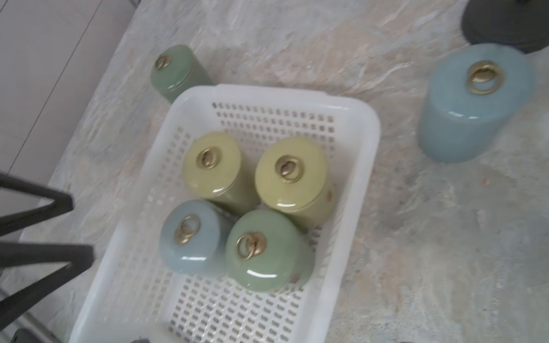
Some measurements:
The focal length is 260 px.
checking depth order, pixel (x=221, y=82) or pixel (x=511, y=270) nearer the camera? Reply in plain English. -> The nearer one is pixel (x=511, y=270).
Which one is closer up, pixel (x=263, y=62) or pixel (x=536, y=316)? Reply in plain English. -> It's pixel (x=536, y=316).
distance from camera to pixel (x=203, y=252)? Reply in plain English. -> It's roughly 27.8 centimeters from the lens.
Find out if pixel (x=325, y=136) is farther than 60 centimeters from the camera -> No.
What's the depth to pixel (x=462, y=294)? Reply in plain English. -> 25.8 centimeters.
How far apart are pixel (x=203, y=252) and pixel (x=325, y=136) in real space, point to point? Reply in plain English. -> It comes to 18.6 centimeters.
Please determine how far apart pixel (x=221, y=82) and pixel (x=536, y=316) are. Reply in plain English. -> Best guess: 53.4 centimeters.
